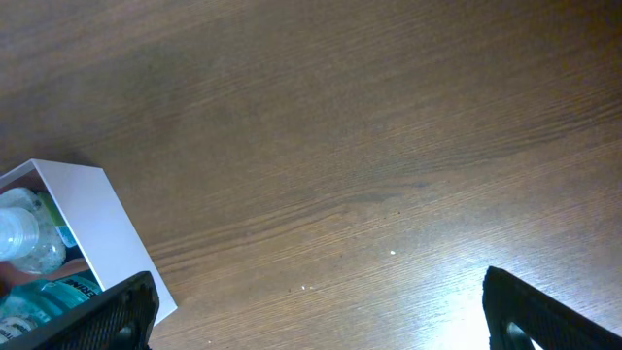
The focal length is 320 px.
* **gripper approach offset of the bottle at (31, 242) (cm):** 13.7
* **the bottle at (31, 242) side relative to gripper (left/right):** left
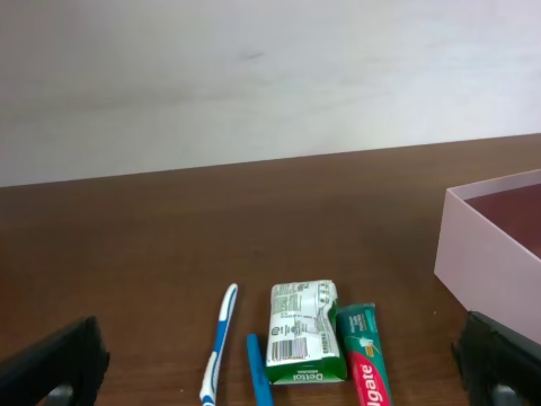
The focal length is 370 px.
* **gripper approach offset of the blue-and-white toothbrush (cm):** 10.2
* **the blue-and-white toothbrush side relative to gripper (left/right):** left
